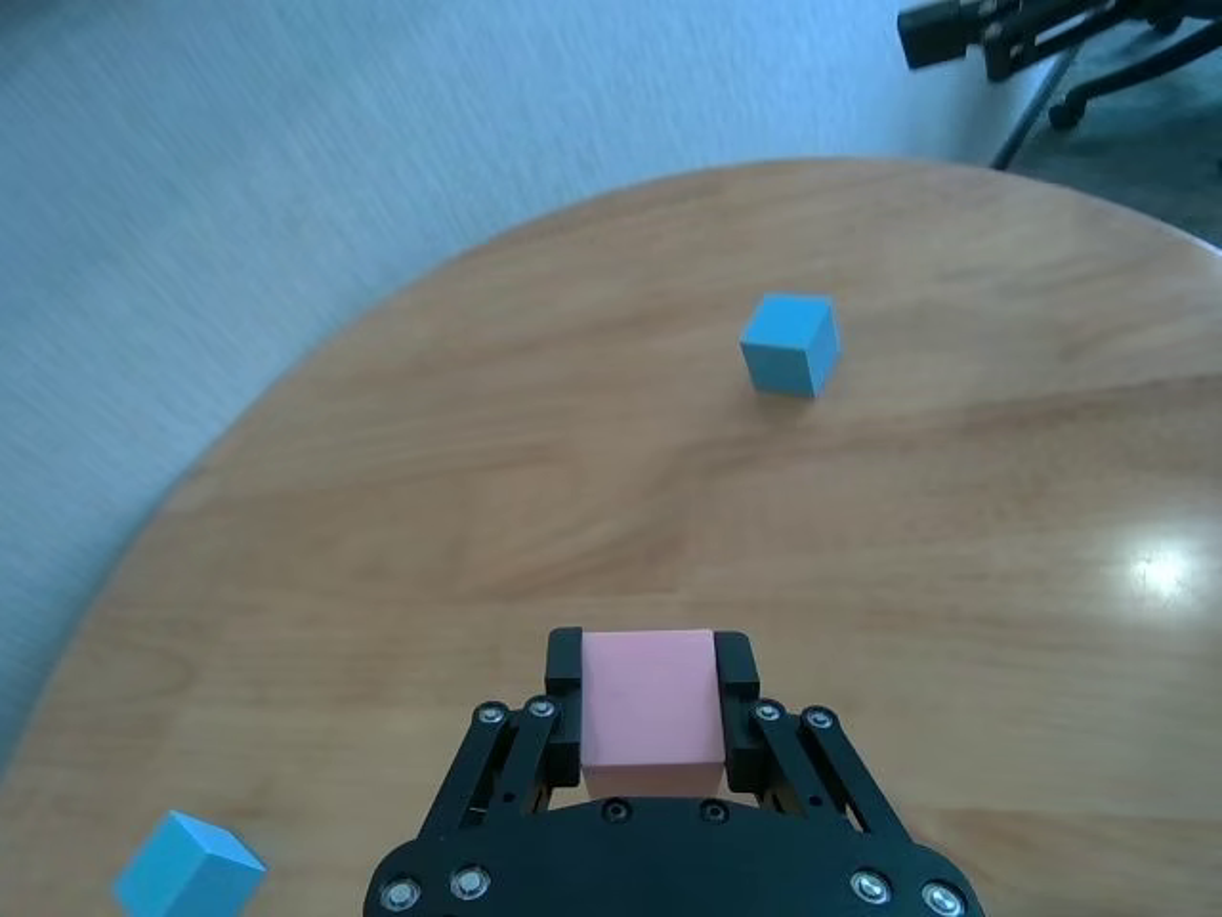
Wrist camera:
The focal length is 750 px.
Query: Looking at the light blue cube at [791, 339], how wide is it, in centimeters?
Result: 4.3 cm
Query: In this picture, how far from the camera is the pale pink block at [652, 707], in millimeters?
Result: 155 mm
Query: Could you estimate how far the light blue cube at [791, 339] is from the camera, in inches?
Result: 12.1 in
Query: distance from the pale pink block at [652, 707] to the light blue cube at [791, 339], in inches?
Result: 7.7 in
